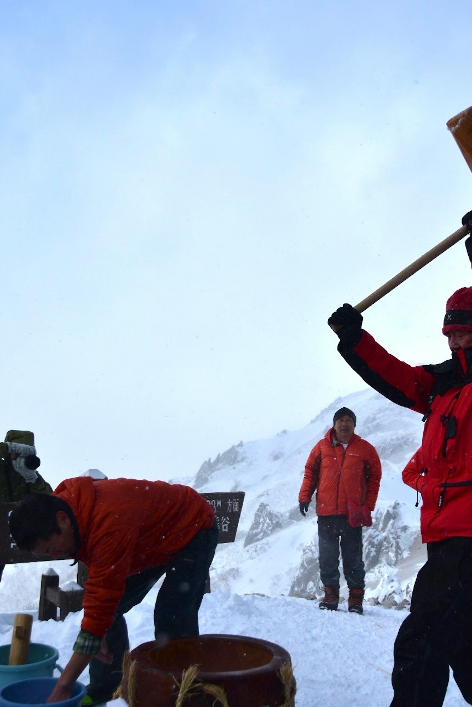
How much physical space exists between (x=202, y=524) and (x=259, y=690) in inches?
47.2

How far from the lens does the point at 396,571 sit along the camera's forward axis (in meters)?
18.8

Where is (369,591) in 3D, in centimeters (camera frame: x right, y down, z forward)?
(242, 432, 1019)

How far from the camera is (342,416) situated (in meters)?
6.38

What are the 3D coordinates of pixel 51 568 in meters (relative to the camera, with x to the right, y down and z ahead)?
(-1.71, 2.00, 5.33)

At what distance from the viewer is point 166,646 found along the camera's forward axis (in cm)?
231

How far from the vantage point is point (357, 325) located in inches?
103

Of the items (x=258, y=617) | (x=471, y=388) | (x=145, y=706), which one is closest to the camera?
(x=145, y=706)

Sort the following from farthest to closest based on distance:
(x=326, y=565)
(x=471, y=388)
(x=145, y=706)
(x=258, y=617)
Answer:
(x=326, y=565)
(x=258, y=617)
(x=471, y=388)
(x=145, y=706)

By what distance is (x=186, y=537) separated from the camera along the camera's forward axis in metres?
2.94

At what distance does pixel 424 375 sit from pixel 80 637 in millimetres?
1844

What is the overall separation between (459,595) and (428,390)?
94cm

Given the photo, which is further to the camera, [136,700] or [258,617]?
[258,617]

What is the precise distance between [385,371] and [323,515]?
13.3ft

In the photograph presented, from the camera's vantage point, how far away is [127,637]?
3204 mm

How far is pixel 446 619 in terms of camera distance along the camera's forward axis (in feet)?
6.73

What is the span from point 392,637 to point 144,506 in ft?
10.0

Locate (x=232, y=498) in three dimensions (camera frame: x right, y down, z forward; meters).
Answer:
(-0.03, 1.62, 6.36)

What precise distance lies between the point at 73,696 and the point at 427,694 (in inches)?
56.3

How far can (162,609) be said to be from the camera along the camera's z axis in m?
2.80

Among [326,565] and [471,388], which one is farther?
[326,565]

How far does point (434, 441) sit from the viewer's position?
92.0 inches

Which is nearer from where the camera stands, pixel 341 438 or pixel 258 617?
pixel 258 617
